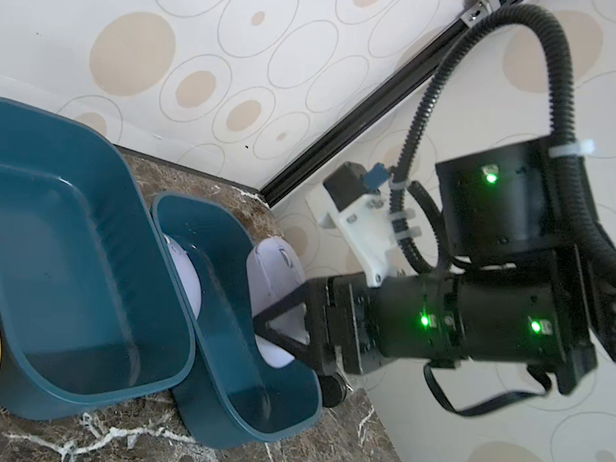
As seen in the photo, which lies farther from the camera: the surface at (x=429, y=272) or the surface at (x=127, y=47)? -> surface at (x=127, y=47)
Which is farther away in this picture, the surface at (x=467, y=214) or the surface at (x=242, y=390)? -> surface at (x=242, y=390)
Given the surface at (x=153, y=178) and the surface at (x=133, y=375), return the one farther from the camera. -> surface at (x=153, y=178)
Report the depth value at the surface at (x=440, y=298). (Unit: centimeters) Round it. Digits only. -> 33
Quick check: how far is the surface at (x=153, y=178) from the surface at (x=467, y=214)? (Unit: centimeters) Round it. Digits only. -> 39
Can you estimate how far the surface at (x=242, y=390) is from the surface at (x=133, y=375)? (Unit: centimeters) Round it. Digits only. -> 15
